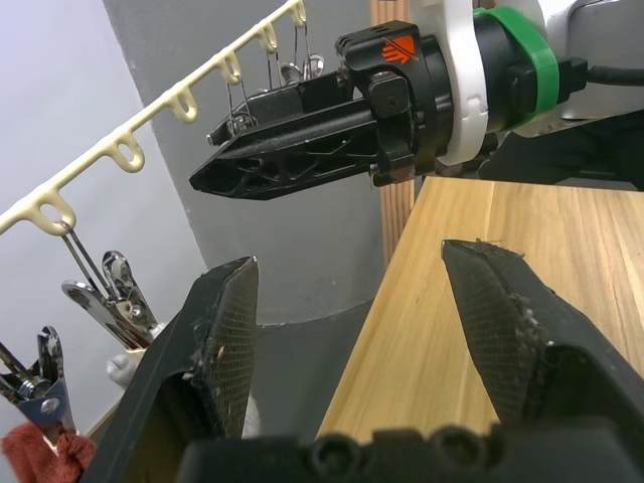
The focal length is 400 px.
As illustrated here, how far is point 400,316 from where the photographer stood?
37.0 centimetres

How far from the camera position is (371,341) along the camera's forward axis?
1.160ft

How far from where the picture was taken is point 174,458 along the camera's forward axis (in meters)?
0.062

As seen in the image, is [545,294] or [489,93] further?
[489,93]

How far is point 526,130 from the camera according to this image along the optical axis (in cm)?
17.3

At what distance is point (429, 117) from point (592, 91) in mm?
70

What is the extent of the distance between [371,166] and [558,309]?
10.4cm

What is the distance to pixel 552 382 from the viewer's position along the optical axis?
0.212ft

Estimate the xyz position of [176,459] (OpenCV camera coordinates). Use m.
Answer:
(-0.024, 0.035, 0.062)

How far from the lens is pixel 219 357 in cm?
7.0

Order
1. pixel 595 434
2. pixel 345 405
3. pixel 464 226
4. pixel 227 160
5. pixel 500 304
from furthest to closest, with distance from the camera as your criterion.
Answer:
pixel 464 226
pixel 345 405
pixel 227 160
pixel 500 304
pixel 595 434

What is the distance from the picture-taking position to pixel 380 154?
155 millimetres

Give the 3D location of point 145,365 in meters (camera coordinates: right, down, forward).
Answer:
(-0.030, 0.021, 0.065)

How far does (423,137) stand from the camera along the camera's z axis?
6.08 inches

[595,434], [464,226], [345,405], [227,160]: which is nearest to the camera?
[595,434]

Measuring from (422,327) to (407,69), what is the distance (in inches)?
10.32

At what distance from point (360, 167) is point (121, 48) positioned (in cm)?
92.7

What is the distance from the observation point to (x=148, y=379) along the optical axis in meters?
0.062

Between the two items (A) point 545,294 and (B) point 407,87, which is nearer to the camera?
(A) point 545,294

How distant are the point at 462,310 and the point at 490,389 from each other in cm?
2.1

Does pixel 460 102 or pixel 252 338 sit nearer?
pixel 252 338

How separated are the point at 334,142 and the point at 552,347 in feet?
0.336

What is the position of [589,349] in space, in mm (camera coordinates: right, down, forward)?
(42, 18, 62)
